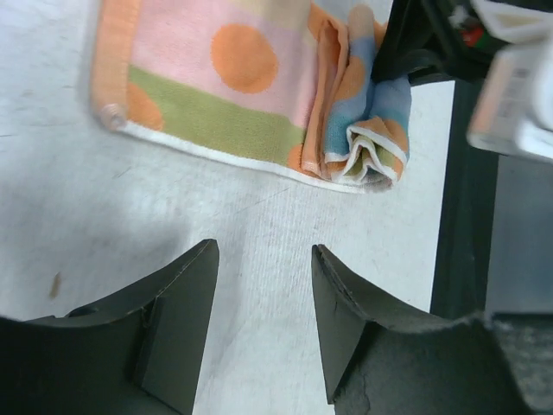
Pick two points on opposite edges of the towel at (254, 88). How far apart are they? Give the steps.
Physical span: about 20.7 cm
Endpoints: (93, 73), (409, 103)
Span in pixels = sqrt((409 - 93)^2 + (103 - 73)^2) = 317 px
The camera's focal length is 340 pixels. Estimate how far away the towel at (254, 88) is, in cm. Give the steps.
Depth = focal length * physical span / span in pixels = 340 * 20.7 / 317 = 22.2 cm
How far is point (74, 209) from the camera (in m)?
0.170
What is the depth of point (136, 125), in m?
0.187
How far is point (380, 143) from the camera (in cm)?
23.3
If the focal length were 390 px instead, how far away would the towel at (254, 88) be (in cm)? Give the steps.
Depth = focal length * physical span / span in pixels = 390 * 20.7 / 317 = 25.5 cm
